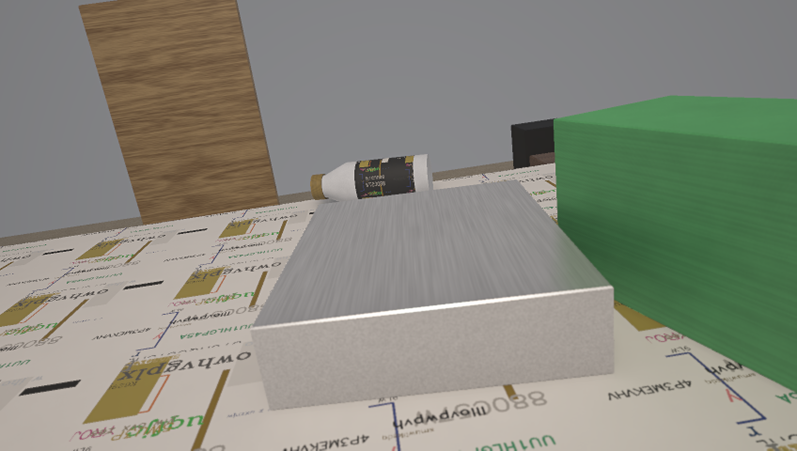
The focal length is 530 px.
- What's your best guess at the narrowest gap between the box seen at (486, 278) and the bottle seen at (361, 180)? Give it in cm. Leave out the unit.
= 12
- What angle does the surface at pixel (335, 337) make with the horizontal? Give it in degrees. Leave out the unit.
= 90
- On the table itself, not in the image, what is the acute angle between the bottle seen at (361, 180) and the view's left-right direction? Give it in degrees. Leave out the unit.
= 8
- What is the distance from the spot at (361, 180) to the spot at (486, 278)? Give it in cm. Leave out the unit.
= 33
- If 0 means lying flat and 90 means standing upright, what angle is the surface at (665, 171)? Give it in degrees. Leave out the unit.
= 90
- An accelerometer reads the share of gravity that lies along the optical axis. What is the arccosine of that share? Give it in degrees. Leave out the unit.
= 72
